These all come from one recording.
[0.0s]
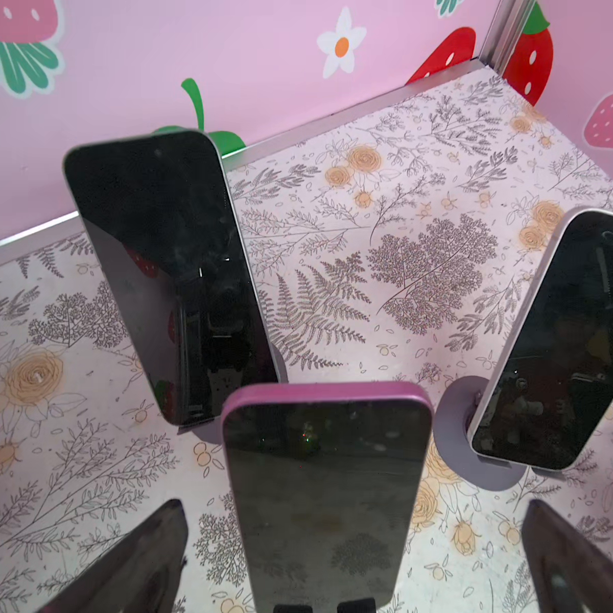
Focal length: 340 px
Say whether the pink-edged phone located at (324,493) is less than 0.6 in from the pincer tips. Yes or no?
No.

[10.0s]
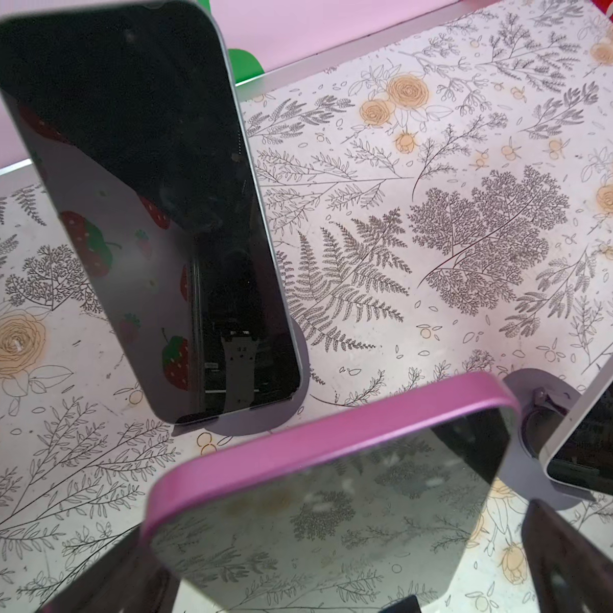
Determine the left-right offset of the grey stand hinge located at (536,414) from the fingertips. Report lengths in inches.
right 4.9

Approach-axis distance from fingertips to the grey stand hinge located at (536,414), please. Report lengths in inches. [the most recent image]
4.8

